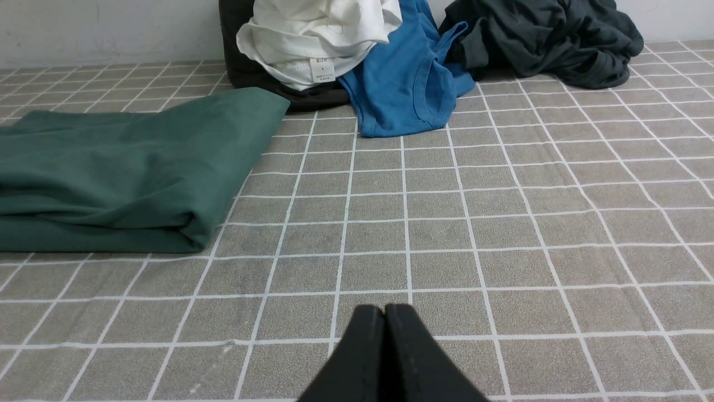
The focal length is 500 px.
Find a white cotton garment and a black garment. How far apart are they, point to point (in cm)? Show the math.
White cotton garment: at (296, 31), depth ≈ 58.5 cm
Black garment: at (566, 38), depth ≈ 64.9 cm
Difference in the image plane ≈ 33.6 cm
Depth difference = 64.9 − 58.5 = 6.4 cm
Distance = √(difference in the image plane² + depth difference²) = √(33.6² + 6.4²) = 34.2 cm
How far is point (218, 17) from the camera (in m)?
0.724
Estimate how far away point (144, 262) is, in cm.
37.9
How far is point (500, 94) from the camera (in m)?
0.610
